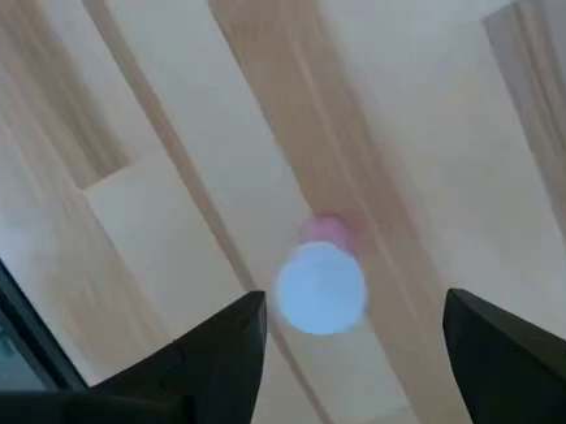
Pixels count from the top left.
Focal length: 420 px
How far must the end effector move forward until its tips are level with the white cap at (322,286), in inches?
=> 0.8 inches
